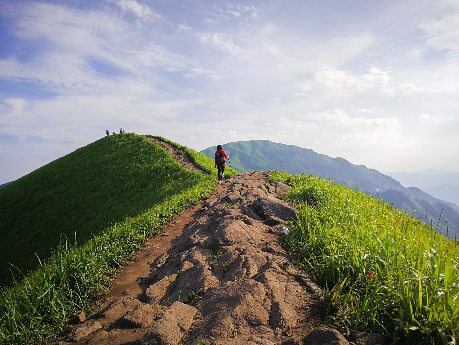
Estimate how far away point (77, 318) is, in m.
3.762
